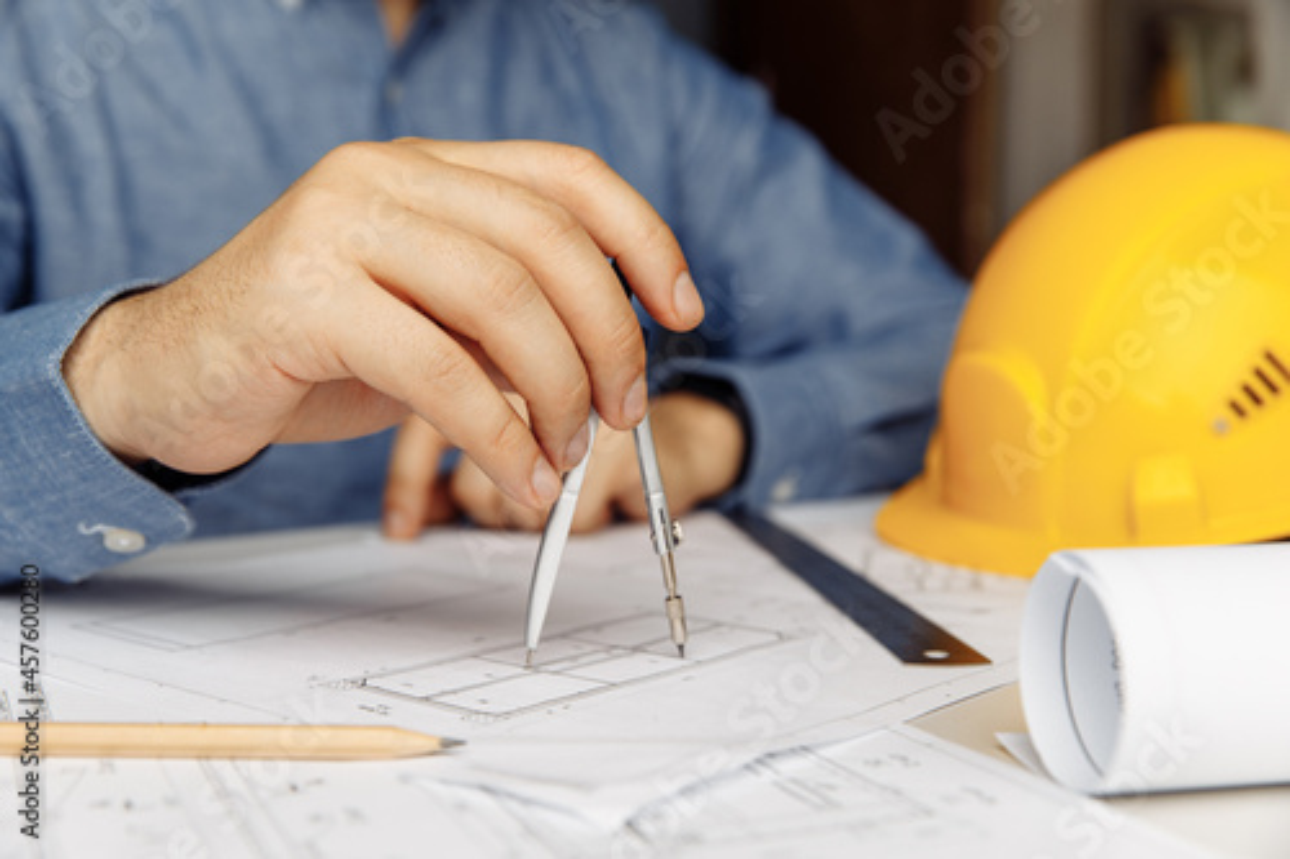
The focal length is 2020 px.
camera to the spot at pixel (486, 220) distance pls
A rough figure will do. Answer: Looks like 51 cm.
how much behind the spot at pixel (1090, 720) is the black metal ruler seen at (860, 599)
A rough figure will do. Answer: Around 14 cm deeper.
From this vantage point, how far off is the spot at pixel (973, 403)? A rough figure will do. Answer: It's roughly 64 cm from the lens.
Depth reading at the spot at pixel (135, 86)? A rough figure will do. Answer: Its depth is about 81 cm.
